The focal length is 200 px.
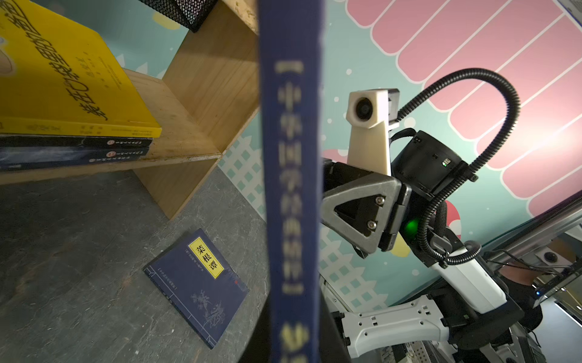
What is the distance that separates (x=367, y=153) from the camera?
204 millimetres

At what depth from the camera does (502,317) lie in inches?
13.05

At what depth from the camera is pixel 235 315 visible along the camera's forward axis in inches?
17.41

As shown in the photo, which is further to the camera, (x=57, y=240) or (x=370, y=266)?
(x=370, y=266)

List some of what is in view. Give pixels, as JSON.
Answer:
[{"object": "green light", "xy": [411, 226]}]

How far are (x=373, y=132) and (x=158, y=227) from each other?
1.562ft

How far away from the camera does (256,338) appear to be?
6.1 centimetres

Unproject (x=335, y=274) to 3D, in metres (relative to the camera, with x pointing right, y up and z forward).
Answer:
(0.150, -0.345, 0.758)

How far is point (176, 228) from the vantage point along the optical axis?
1.560 feet

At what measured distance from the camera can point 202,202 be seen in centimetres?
58.6

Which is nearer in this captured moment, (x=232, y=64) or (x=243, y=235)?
(x=232, y=64)

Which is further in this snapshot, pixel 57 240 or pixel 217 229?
pixel 217 229

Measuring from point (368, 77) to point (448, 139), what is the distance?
28.3 cm

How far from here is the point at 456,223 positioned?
617mm

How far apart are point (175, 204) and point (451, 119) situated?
75.0 cm

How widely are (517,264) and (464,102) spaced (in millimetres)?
452

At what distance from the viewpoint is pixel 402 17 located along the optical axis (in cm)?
55.8

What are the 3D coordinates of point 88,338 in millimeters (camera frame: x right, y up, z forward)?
(-281, -208, 277)
